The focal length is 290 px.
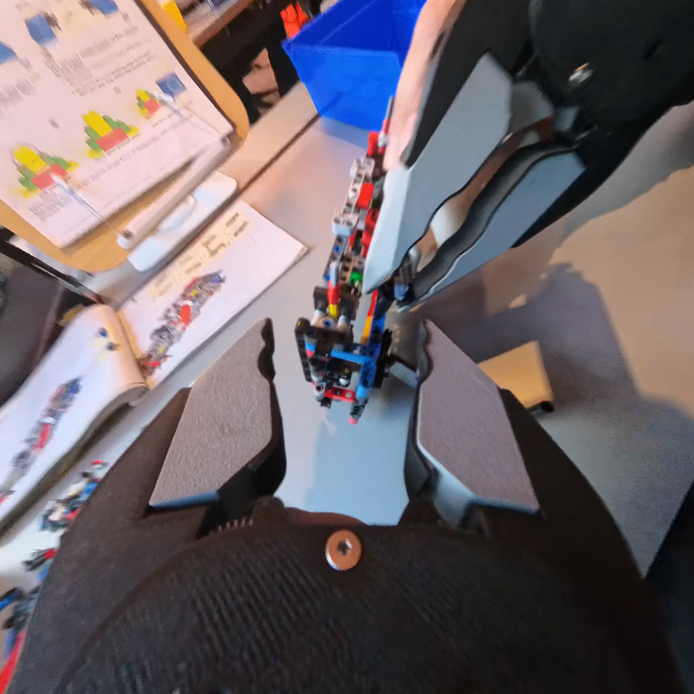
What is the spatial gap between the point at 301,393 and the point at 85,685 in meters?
0.226

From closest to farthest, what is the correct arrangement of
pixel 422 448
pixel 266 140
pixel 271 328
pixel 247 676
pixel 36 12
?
pixel 247 676 → pixel 422 448 → pixel 271 328 → pixel 36 12 → pixel 266 140

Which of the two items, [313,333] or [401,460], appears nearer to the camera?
[313,333]

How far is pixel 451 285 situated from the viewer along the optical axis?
26.1cm

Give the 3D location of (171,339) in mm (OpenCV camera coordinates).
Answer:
(-214, -9, 355)

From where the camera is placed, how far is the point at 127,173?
0.378 m

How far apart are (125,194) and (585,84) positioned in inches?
18.66

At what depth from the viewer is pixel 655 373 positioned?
0.181 metres

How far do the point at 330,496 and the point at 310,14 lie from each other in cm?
240.7

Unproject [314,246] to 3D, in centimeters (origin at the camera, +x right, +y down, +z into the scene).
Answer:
(-4.0, -12.2, 35.4)

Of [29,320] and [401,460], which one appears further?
[29,320]

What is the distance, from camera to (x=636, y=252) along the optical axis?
0.218 metres

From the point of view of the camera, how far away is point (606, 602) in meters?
0.047

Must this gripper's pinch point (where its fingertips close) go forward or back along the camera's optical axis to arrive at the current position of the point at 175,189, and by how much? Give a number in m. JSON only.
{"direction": "forward", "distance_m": 0.240}

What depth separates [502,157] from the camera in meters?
0.143

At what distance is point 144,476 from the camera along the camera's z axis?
0.065 metres

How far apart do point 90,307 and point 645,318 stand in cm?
65.3

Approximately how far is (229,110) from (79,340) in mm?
389

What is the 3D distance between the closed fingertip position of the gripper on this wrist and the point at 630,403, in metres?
0.183

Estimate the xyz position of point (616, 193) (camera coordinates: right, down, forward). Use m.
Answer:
(0.228, -0.130, 0.247)

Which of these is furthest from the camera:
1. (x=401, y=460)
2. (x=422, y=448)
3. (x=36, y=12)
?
(x=36, y=12)

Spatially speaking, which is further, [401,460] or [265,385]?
[401,460]

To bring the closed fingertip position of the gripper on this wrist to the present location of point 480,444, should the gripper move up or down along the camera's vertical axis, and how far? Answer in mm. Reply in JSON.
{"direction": "down", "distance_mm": 39}

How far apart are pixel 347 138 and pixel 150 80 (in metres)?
0.268

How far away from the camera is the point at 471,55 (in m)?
0.098

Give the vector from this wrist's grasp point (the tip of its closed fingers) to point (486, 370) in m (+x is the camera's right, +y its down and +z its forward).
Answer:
(0.103, 0.032, 0.061)

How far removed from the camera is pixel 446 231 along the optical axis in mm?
166
